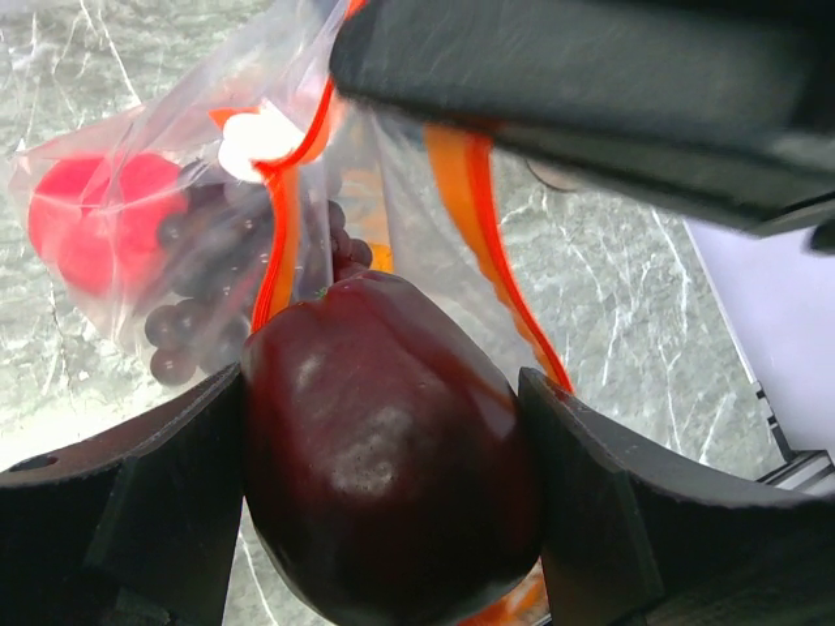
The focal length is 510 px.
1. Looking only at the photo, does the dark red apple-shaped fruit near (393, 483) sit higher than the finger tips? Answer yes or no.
no
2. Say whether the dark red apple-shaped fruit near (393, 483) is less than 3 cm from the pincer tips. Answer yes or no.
no
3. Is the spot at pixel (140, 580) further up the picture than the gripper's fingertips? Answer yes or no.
no
